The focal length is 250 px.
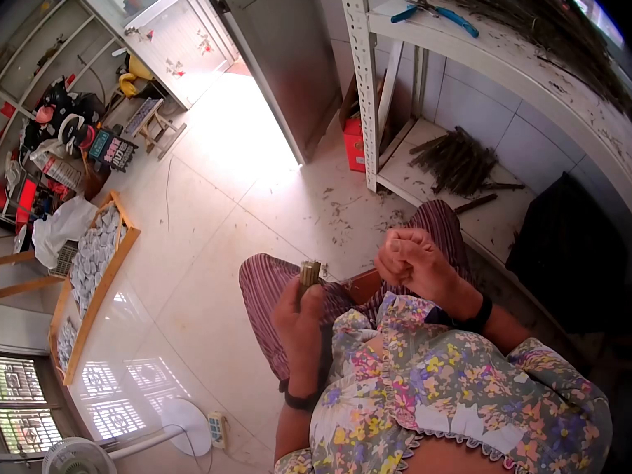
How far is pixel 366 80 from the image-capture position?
21.21 inches

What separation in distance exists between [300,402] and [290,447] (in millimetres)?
91

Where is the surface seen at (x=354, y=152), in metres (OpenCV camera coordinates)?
(0.164, -0.361, 1.035)

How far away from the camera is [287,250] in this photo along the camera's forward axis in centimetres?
112.5

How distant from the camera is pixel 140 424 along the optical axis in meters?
1.823

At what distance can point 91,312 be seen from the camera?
1247mm

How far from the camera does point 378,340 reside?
0.334 metres

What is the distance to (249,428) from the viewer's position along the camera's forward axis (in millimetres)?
926

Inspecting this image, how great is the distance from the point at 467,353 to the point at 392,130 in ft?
3.559

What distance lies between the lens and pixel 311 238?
1.126 metres

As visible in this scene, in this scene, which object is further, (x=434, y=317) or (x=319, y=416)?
(x=434, y=317)

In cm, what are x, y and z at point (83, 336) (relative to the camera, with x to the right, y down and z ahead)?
(-179.5, 74.8, 122.3)

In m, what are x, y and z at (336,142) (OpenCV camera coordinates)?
(0.111, -0.497, 1.271)

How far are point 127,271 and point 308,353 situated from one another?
1636mm

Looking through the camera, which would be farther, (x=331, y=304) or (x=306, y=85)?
(x=306, y=85)

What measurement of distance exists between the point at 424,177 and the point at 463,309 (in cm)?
76.6

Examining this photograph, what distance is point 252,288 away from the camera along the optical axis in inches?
22.79

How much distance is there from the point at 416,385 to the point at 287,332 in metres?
0.165

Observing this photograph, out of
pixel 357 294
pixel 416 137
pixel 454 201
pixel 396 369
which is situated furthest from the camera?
pixel 416 137

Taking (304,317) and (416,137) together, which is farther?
(416,137)

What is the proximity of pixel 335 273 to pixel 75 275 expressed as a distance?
2.046m

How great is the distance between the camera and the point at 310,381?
11.57 inches

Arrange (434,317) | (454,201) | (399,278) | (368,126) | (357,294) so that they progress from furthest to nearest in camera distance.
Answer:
(454,201), (368,126), (357,294), (434,317), (399,278)
